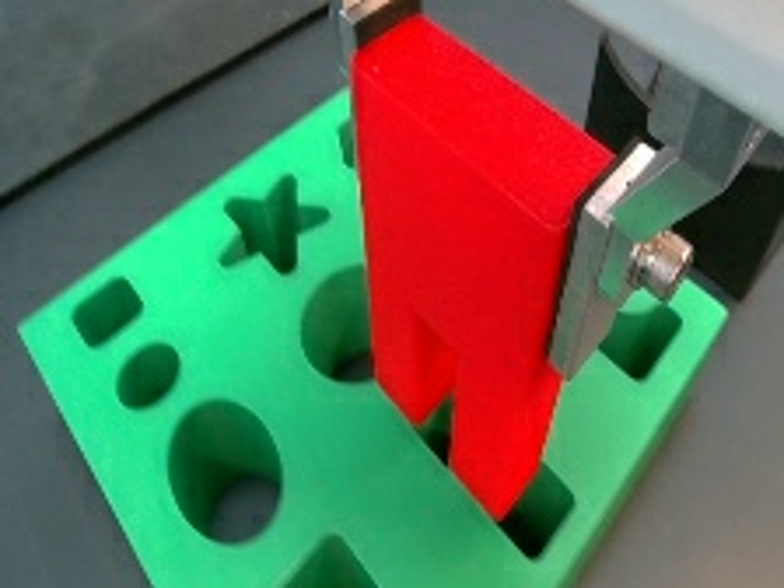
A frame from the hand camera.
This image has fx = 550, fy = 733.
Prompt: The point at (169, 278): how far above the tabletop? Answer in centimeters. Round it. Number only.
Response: 5

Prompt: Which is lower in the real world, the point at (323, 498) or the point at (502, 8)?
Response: point at (502, 8)

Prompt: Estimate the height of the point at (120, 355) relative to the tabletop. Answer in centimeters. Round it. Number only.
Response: 5

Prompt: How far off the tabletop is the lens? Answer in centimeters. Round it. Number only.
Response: 24

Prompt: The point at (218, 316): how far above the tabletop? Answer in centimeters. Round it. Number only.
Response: 5

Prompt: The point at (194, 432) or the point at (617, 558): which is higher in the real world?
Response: point at (194, 432)

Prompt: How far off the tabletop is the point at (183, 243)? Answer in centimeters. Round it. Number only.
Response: 5

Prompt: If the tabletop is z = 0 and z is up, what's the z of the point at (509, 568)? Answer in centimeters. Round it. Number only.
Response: 5

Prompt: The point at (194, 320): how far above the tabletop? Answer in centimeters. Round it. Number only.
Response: 5

